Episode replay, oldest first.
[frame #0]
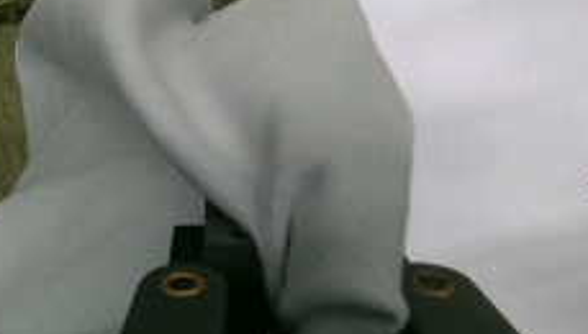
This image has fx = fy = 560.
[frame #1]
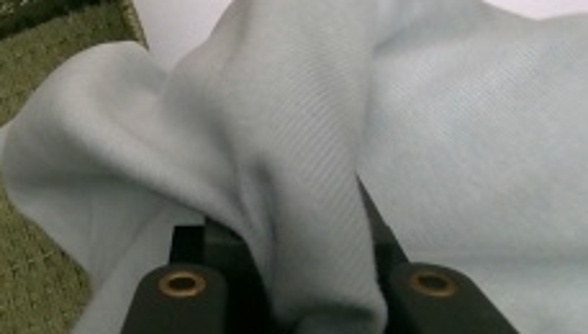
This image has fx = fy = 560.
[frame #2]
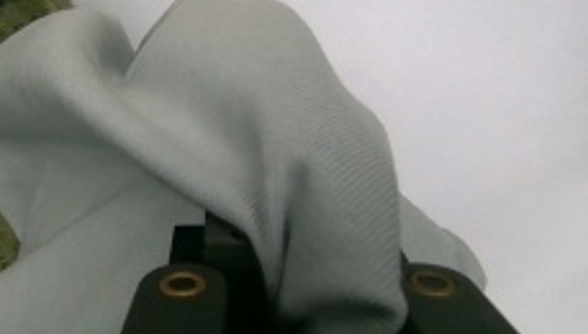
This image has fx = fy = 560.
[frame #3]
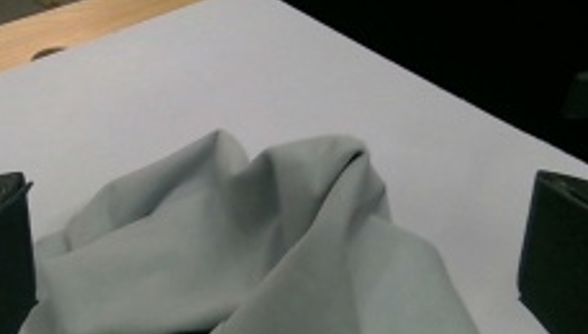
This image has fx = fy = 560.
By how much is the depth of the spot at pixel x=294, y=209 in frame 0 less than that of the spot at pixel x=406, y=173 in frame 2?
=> 34.8 cm
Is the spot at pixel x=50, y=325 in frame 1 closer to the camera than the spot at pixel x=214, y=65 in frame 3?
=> yes
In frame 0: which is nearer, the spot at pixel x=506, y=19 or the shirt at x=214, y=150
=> the shirt at x=214, y=150
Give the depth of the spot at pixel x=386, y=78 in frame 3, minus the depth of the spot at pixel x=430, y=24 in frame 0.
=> 8.4 cm
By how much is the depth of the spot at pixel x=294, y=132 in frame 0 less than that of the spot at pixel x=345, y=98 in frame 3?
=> 42.5 cm
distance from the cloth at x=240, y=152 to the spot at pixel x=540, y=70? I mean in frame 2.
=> 42.1 cm
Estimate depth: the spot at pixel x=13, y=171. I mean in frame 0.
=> 40.3 cm
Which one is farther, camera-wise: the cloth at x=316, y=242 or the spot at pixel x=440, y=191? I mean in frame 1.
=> the spot at pixel x=440, y=191
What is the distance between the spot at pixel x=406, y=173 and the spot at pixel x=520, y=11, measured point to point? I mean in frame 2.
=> 15.8 cm
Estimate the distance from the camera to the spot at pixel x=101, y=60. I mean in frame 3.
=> 47.0 cm
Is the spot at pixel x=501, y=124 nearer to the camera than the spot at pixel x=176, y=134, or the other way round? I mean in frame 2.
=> the spot at pixel x=176, y=134
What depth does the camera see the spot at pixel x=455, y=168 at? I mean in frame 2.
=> 43.6 cm
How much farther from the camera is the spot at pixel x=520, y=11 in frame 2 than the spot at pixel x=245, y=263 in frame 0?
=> 37.2 cm
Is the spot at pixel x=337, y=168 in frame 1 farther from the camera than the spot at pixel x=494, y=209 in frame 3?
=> no
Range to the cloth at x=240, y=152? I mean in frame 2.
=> 8.9 cm
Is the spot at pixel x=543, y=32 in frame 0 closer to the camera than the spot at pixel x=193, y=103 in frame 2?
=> no
